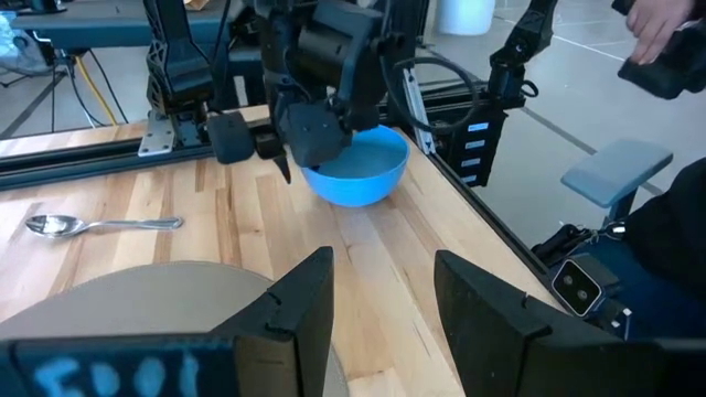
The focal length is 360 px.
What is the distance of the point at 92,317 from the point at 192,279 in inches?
3.84

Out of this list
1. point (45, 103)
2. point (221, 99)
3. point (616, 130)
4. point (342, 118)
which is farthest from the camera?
point (45, 103)

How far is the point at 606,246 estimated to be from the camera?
24.64 inches

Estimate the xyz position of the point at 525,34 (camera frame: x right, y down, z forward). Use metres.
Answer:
(0.305, -0.300, 0.637)

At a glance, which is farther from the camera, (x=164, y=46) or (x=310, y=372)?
(x=164, y=46)

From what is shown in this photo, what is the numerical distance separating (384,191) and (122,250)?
0.325 meters

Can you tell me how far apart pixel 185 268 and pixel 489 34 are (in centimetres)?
446.8

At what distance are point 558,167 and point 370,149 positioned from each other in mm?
1906

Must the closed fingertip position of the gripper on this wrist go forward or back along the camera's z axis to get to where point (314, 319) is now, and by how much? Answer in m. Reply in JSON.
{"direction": "back", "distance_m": 0.035}

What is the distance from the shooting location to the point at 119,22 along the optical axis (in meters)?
0.779

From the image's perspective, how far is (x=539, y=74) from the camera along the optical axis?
313.8 cm

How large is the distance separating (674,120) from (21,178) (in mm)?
3336

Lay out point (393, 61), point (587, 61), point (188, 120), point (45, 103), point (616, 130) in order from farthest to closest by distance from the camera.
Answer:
point (587, 61), point (45, 103), point (616, 130), point (188, 120), point (393, 61)

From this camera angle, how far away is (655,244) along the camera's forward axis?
1.861 ft

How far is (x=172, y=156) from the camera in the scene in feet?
1.885

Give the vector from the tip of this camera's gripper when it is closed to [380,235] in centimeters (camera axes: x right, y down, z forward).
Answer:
(1.9, 2.3, 33.6)

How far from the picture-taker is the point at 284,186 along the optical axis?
527 millimetres

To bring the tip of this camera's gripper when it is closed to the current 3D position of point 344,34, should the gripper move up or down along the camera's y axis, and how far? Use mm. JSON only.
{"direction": "up", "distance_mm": 149}

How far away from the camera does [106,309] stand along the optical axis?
1.188ft

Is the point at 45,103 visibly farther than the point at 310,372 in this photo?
Yes

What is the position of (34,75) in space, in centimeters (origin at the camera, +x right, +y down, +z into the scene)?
(-289.5, -113.7, 318.4)

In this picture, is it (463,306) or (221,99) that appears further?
(221,99)

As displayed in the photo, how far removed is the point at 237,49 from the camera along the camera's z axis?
84.6cm

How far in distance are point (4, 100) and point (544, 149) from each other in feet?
13.650

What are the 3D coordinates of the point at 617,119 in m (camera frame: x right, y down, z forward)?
(1.808, -0.569, 2.448)

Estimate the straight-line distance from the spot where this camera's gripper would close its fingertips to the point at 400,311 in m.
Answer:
0.269

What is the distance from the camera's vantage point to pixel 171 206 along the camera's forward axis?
1.620ft
